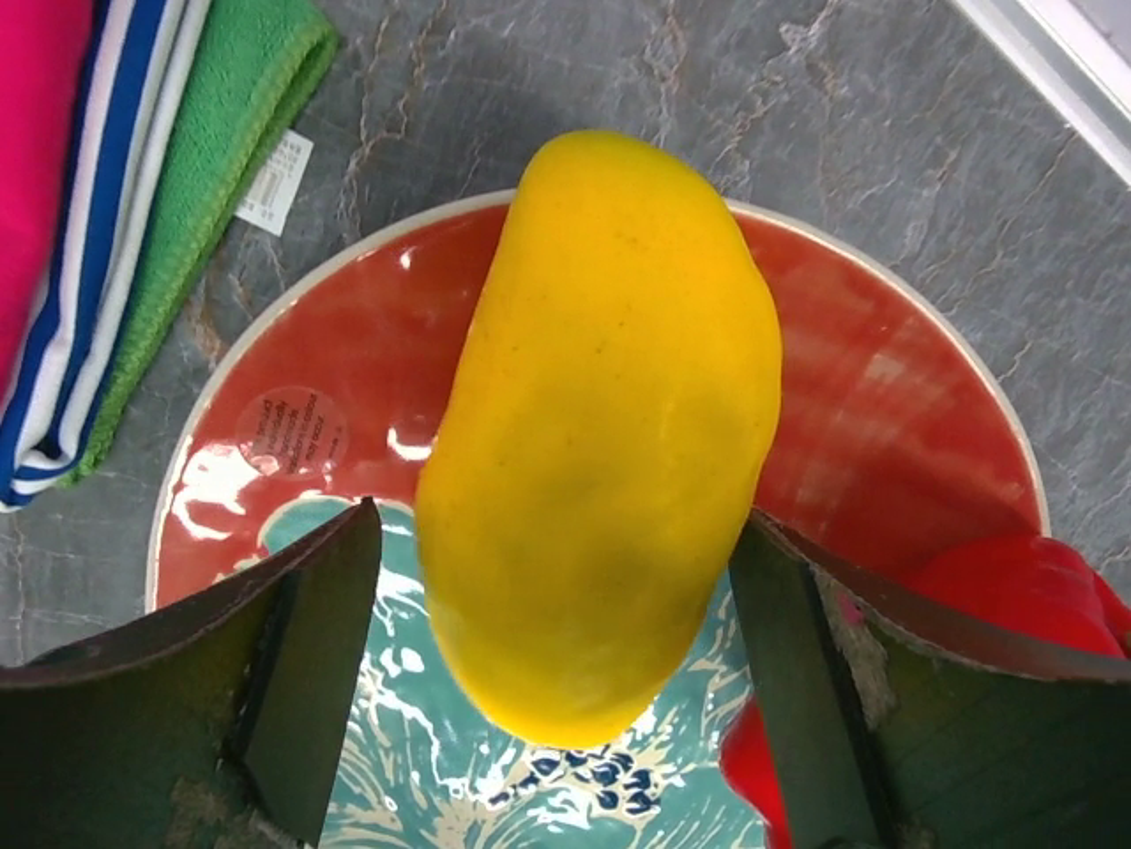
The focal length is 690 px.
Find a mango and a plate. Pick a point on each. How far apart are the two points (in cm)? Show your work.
Mango: pixel (601, 407), depth ≈ 11.4 cm
Plate: pixel (884, 407), depth ≈ 15.8 cm
Offset in the image plane ≈ 6.7 cm
Depth offset = 15.8 - 11.4 = 4.4 cm
Distance = √(offset in the image plane² + depth offset²) = √(6.7² + 4.4²) = 8.0 cm
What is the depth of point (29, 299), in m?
0.145
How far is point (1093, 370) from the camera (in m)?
0.176
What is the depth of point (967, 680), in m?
0.063
